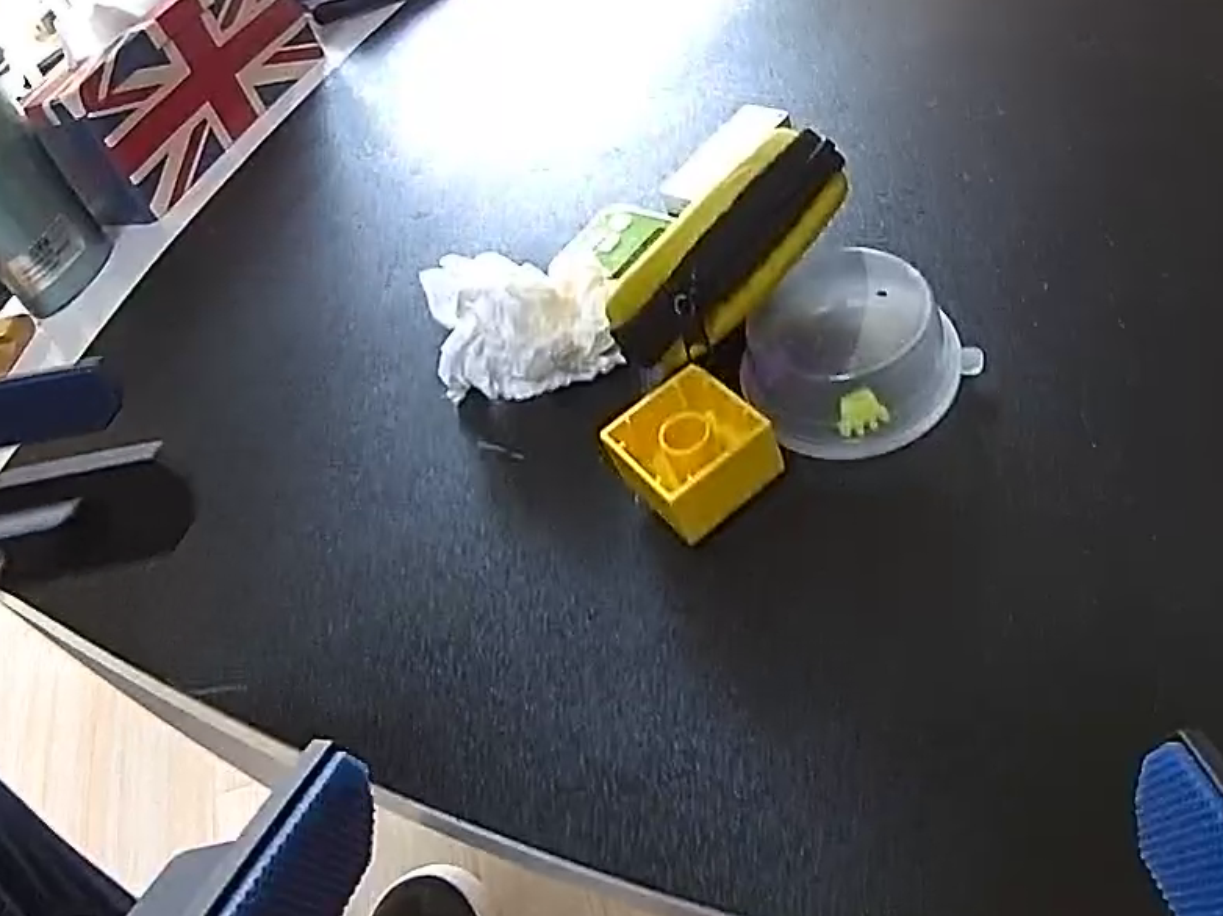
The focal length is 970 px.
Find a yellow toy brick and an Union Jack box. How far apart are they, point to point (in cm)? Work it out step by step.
Yellow toy brick: pixel (692, 449), depth ≈ 23.4 cm
Union Jack box: pixel (205, 74), depth ≈ 45.2 cm
Offset across the image ≈ 37.4 cm
Depth offset = 45.2 − 23.4 = 21.8 cm
Distance = √(offset across the image² + depth offset²) = √(37.4² + 21.8²) = 43.3 cm
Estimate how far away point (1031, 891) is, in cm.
17.4
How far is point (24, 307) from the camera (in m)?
0.427
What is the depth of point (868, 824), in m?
0.191
